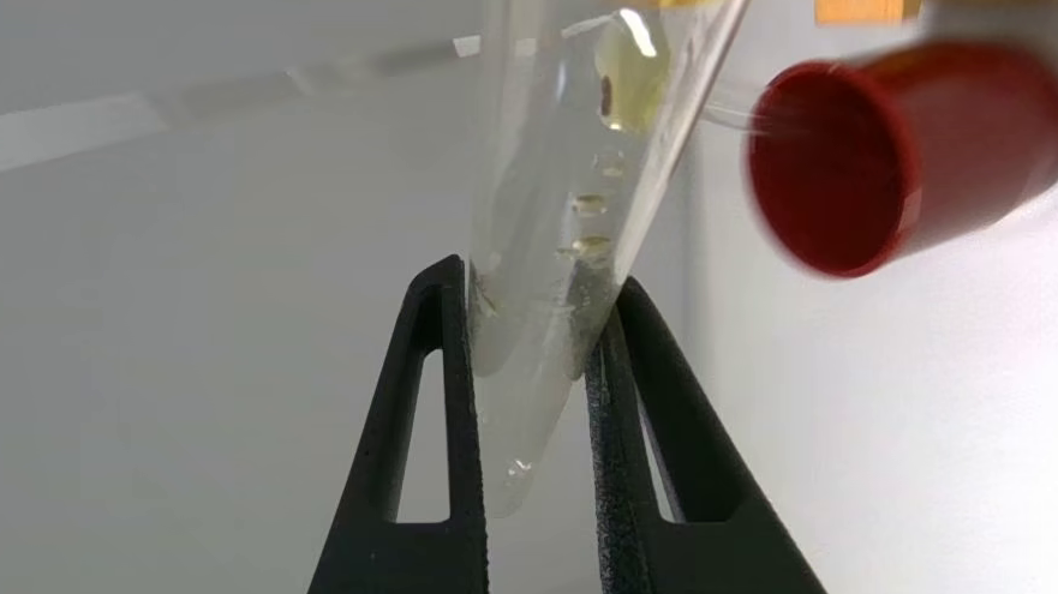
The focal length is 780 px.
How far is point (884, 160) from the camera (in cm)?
33.1
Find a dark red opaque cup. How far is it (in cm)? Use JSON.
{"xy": [910, 141], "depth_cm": 25.2}
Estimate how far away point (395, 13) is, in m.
0.397
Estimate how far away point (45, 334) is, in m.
0.391
